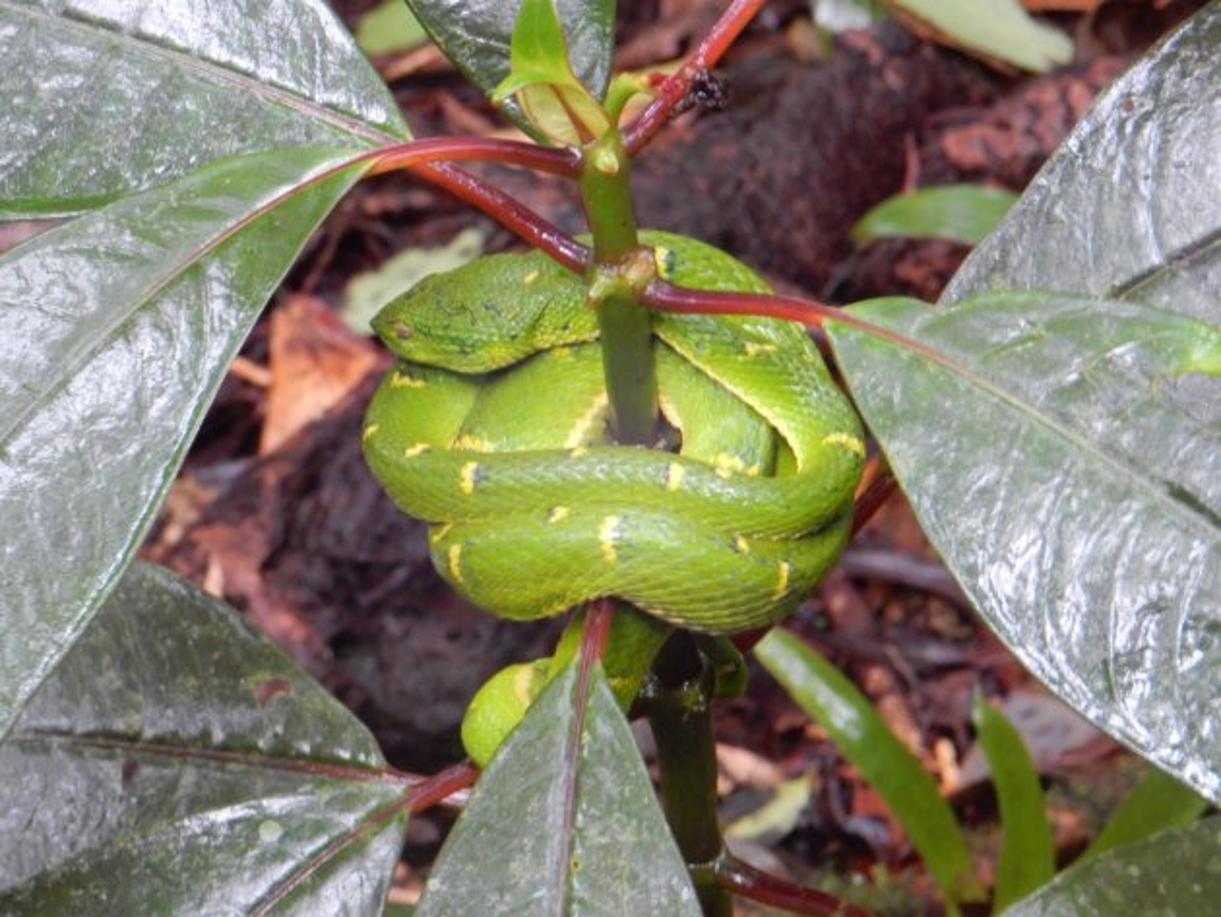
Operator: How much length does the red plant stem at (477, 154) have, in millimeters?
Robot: 30 mm
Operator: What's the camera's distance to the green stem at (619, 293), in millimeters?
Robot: 326 mm
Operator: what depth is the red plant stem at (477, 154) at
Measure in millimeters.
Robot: 319 mm
